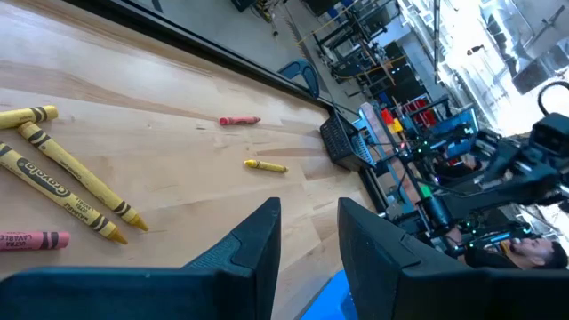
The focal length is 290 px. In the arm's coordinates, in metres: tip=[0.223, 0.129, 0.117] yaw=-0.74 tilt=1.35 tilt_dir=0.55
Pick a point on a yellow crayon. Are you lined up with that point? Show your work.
Yellow crayon: at (32, 132)
Where the gripper would land if it went straight down: (118, 307)
Gap right in the picture ~ -0.092 m
Gap up in the picture ~ 0.065 m
Picture right, in the arm's axes = (cos(yaw), sin(yaw)) = (cos(-0.74), sin(-0.74)) = (0.738, -0.674)
Picture up, in the arm's axes = (-sin(yaw), cos(yaw)) = (0.674, 0.738)
Move = gap right * picture right + gap up * picture up = -0.092 * (0.738, -0.674) + 0.065 * (0.674, 0.738) = (-0.024, 0.110) m
Goal = tip + move = (0.223, 0.129) + (-0.024, 0.110) = (0.199, 0.239) m
Length of the move = sqrt((-0.024)**2 + 0.110**2) = 0.113 m
Lined up (within 0.02 m)? 0.113 >= 0.02, so no
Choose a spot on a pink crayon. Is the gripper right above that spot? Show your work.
Pink crayon: at (14, 240)
Where the gripper would land if it went straight down: (118, 307)
Gap right in the picture ~ -0.063 m
Gap up in the picture ~ 0.009 m
Picture right, in the arm's axes = (cos(yaw), sin(yaw)) = (cos(-0.74), sin(-0.74)) = (0.738, -0.674)
Picture up, in the arm's axes = (-sin(yaw), cos(yaw)) = (0.674, 0.738)
Move = gap right * picture right + gap up * picture up = -0.063 * (0.738, -0.674) + 0.009 * (0.674, 0.738) = (-0.040, 0.049) m
Goal = tip + move = (0.223, 0.129) + (-0.040, 0.049) = (0.183, 0.178) m
Length of the move = sqrt((-0.040)**2 + 0.049**2) = 0.063 m
Lined up (within 0.02 m)? 0.063 >= 0.02, so no
